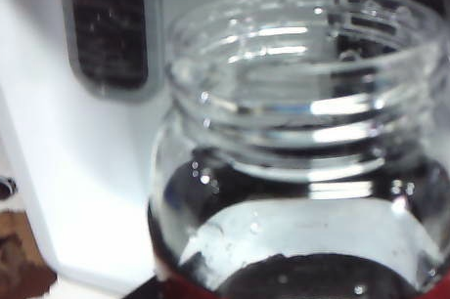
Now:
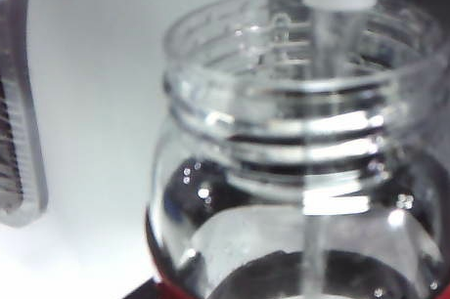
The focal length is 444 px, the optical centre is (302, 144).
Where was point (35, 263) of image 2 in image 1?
[106, 171]
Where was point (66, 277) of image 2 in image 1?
[128, 187]
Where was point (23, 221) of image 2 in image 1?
[139, 102]
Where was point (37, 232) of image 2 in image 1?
[109, 143]
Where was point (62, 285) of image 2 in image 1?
[124, 194]
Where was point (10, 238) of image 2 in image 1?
[88, 147]
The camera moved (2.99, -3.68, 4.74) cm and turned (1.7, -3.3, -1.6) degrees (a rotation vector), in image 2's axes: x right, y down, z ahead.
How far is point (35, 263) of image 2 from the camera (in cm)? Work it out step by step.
Same point in image 1: (106, 171)
Lens distortion: small
Corrected for the turn = (106, 171) rotated by (-1.7, 3.3, 1.6) degrees = (135, 178)
Parallax in x = 135 - 35 = 100 px
Pixels from centre = 135 - 302 = -167 px
Depth = (focal length * move right - pixels from centre * move ahead) / parallax = (444 * 2.99 - (-167) * 4.74) / 100 = (1327.56 - (-791.58)) / 100 = 2119.14 / 100 = 21.2 cm
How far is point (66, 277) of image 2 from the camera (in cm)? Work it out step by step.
Same point in image 1: (128, 187)
Lens distortion: small
Corrected for the turn = (128, 187) rotated by (-1.7, 3.3, 1.6) degrees = (155, 195)
Parallax in x = 155 - 66 = 89 px
Pixels from centre = 155 - 302 = -147 px
Depth = (focal length * move right - pixels from centre * move ahead) / parallax = (444 * 2.99 - (-147) * 4.74) / 89 = (1327.56 - (-696.78)) / 89 = 2024.34 / 89 = 22.7 cm
